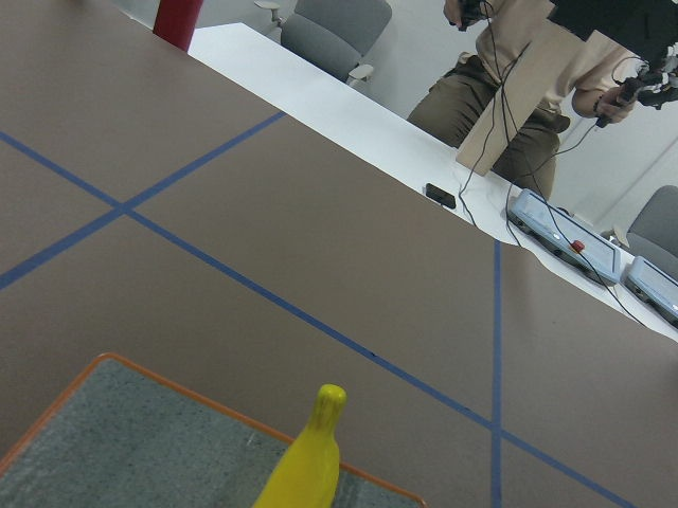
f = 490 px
what depth is the point at (x=160, y=177) at
Approximately 535 millimeters
what depth is the point at (x=455, y=424) at
Approximately 453 millimeters
what depth is the point at (x=285, y=324) at
Approximately 453 millimeters
what depth is the point at (x=362, y=293) at
Approximately 538 millimeters
